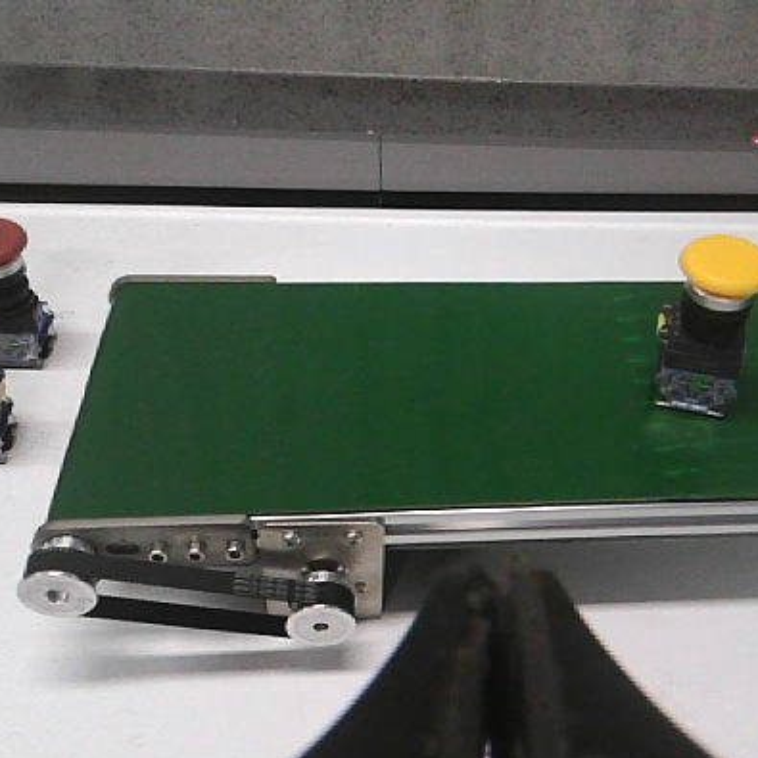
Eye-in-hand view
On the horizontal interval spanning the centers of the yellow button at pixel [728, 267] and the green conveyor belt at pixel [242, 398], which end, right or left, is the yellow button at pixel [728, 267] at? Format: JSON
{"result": "right"}
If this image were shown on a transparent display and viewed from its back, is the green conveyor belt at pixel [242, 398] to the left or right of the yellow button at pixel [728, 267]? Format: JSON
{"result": "right"}
